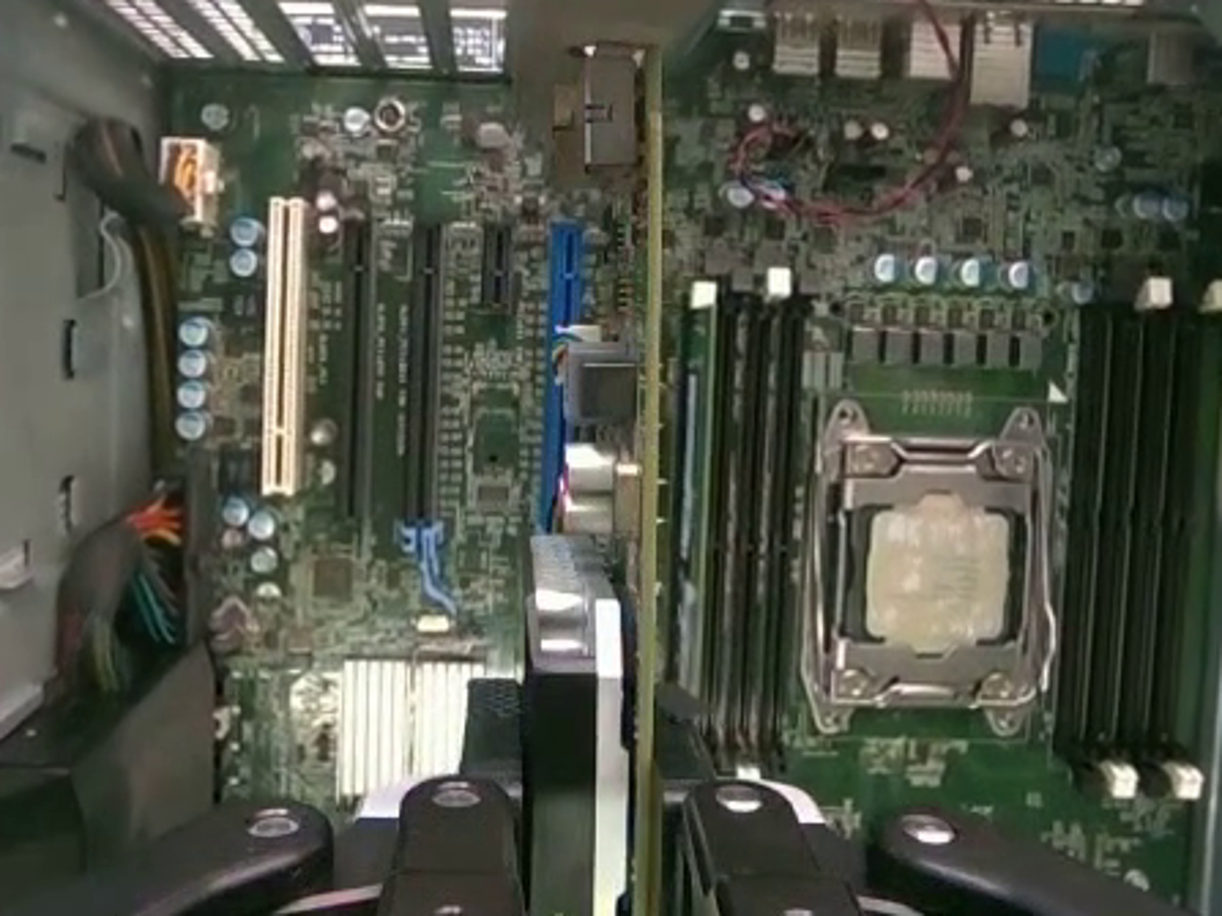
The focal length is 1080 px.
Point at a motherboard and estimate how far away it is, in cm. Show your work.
Pixel: (941, 351)
Edge pixels: (179, 409), (1202, 464)
Span in pixels = sqrt((1202 - 179)**2 + (464 - 409)**2) = 1024 px
Physical span ~ 31.3 cm
Distance = focal length * physical span / span in pixels = 1080 * 31.3 / 1024 = 33.0 cm
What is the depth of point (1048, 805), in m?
0.337
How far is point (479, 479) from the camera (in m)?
0.327
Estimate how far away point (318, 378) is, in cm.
32.3
